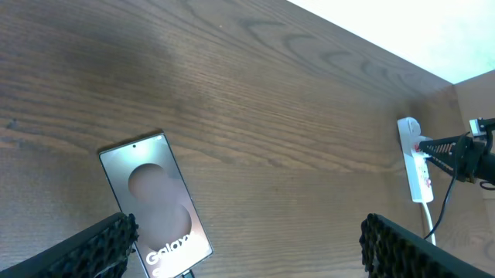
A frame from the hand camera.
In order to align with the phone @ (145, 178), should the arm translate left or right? left
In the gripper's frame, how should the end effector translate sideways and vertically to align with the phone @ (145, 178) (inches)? left: 4.7 inches, then down: 3.8 inches
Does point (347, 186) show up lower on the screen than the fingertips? no
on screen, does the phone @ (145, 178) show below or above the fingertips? above
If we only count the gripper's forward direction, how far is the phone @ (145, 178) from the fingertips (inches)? ~6.6 inches
